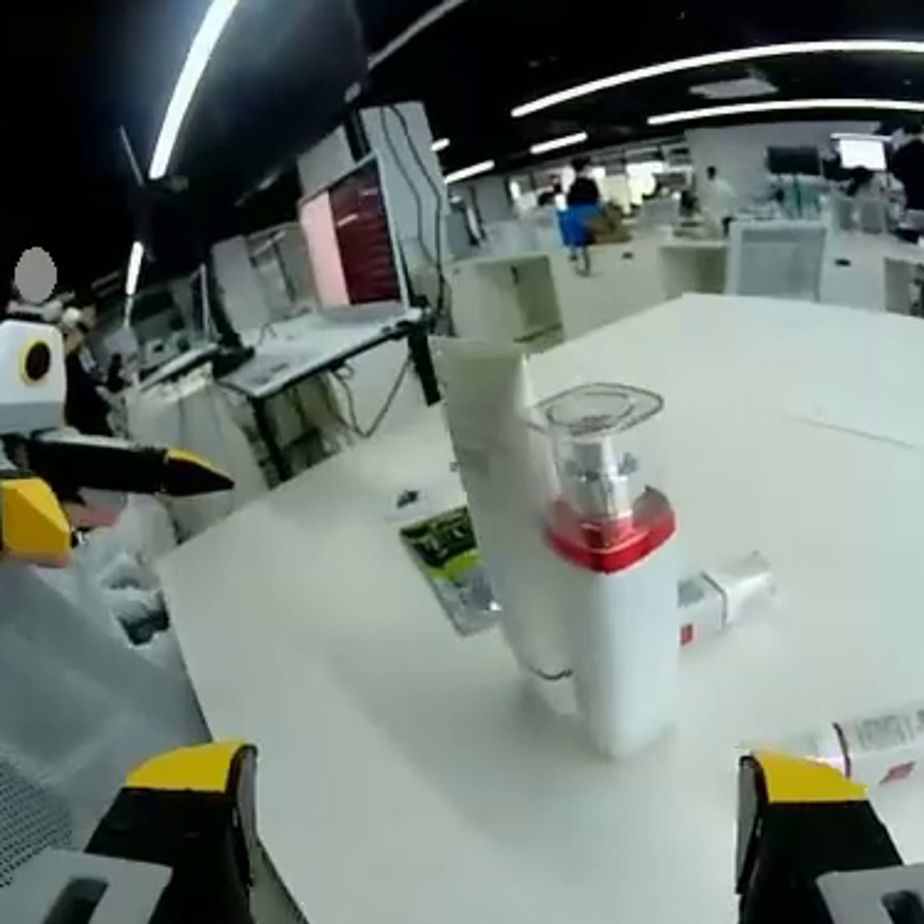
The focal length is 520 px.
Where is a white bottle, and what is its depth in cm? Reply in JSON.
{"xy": [609, 527], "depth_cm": 16.2}
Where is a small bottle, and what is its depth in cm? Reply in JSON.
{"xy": [878, 749], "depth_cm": 15.3}
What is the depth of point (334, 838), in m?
0.22
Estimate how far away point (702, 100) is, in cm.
432.8
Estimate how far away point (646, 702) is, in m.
0.20
